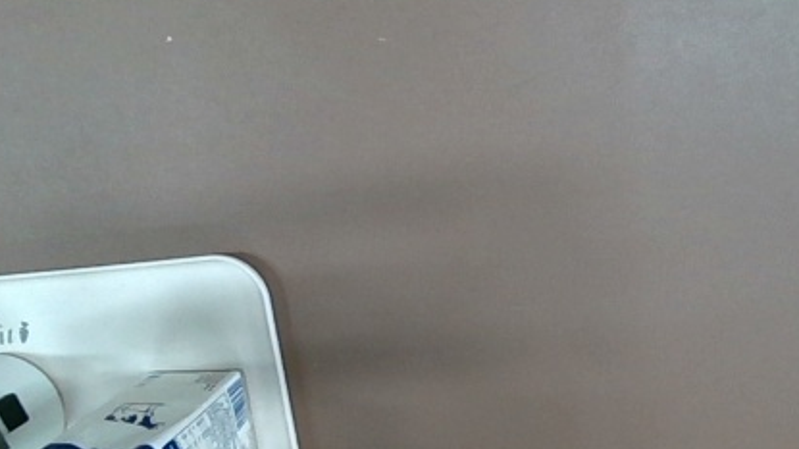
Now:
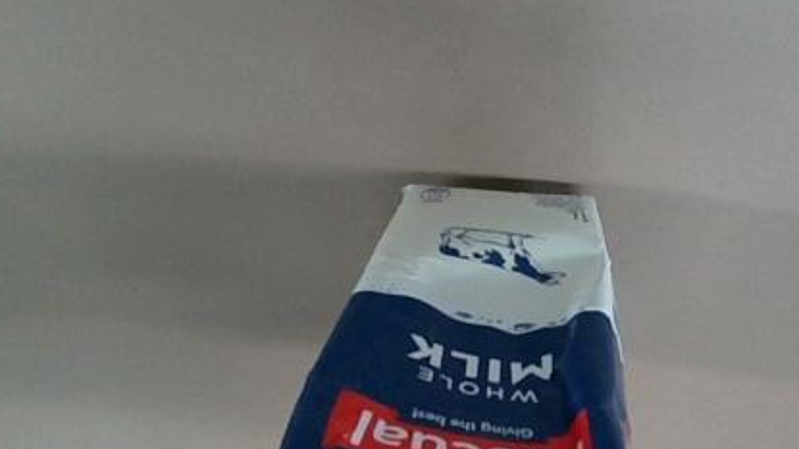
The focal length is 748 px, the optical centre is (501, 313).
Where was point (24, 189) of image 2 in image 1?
[608, 302]
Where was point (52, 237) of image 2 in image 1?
[622, 332]
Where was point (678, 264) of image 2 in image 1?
out of view
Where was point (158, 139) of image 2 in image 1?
[702, 253]
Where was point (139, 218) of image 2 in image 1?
[683, 309]
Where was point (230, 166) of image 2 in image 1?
[747, 263]
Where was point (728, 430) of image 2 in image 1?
out of view
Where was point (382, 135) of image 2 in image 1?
out of view
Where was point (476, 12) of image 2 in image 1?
out of view
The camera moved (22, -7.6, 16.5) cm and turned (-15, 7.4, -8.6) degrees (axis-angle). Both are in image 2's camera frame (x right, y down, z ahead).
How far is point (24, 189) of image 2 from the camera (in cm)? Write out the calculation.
Match in image 1: (608, 302)
Lens distortion: small
Without the rotation = (608, 302) rotated by (15, -7.4, 8.6) degrees = (528, 112)
Disparity in x = 528 - 24 = 504 px
Pixels from centre = 528 - 501 = 27 px
Depth = (focal length * move right - pixels from centre * move ahead) / disparity = (748 * 22 - 27 * 16.5) / 504 = (16456 - 445.5) / 504 = 16010.5 / 504 = 31.8 cm
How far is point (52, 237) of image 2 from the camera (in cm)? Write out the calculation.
Match in image 1: (622, 332)
Lens distortion: small
Without the rotation = (622, 332) rotated by (15, -7.4, 8.6) degrees = (537, 145)
Disparity in x = 537 - 52 = 485 px
Pixels from centre = 537 - 501 = 36 px
Depth = (focal length * move right - pixels from centre * move ahead) / disparity = (748 * 22 - 36 * 16.5) / 485 = (16456 - 594) / 485 = 15862 / 485 = 32.7 cm
